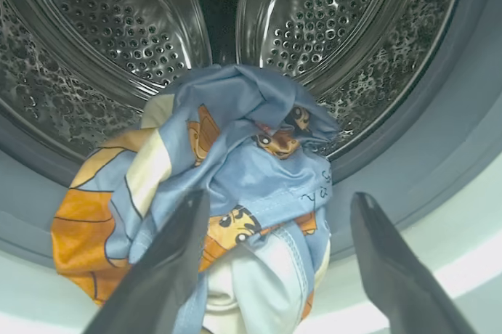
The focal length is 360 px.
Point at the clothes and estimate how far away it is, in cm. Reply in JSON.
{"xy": [233, 200], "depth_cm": 21.0}
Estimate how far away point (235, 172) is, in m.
0.23
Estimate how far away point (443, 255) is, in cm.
26.5
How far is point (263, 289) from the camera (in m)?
0.21
